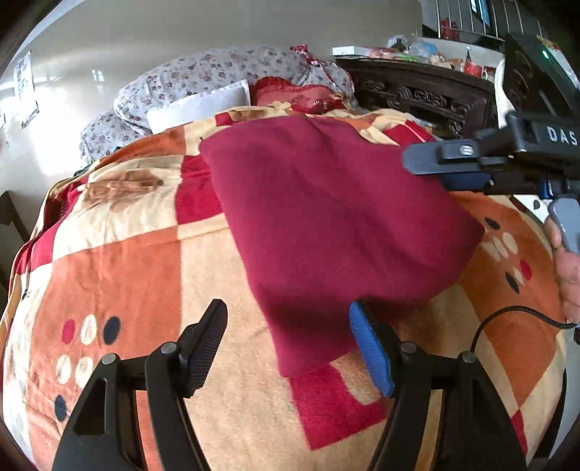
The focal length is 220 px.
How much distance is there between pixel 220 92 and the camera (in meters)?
0.675

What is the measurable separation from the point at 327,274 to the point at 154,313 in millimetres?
166

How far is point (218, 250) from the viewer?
0.713ft

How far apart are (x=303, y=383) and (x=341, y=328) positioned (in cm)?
4.8

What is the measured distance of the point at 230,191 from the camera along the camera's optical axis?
172mm

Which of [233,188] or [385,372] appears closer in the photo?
[385,372]

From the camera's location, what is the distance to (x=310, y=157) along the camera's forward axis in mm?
175

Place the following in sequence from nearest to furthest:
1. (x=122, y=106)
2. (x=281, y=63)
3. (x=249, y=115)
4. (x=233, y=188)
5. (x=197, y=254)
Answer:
(x=233, y=188), (x=197, y=254), (x=249, y=115), (x=122, y=106), (x=281, y=63)

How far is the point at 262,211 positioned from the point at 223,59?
0.939m

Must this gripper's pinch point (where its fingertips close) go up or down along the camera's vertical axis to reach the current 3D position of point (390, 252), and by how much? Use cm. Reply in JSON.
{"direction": "up", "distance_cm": 2.9}

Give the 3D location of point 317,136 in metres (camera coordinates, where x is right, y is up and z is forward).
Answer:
(0.027, 0.099, 0.186)

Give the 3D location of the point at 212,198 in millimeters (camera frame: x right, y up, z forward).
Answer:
(-90, 54, 252)

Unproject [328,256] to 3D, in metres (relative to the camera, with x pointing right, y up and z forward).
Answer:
(0.025, -0.008, 0.138)

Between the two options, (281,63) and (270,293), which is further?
(281,63)

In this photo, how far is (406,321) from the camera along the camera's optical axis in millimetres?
154

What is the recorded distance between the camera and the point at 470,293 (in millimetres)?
164

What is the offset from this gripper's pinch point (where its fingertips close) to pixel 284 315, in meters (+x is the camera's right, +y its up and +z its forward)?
(-0.002, -0.008, -0.001)

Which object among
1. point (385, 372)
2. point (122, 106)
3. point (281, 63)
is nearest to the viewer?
point (385, 372)

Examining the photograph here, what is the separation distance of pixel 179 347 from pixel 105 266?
0.233 metres

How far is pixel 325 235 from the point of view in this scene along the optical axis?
5.66 inches

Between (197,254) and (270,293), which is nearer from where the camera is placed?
(270,293)

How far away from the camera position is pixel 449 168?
9.4cm

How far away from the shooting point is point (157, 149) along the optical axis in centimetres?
42.6

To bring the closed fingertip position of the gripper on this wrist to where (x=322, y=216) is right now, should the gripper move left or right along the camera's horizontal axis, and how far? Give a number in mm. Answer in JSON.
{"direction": "right", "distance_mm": 24}

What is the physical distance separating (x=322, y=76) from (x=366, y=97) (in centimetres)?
37.0

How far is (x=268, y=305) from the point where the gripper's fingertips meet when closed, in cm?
1.2

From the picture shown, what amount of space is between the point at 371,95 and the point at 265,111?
905 mm
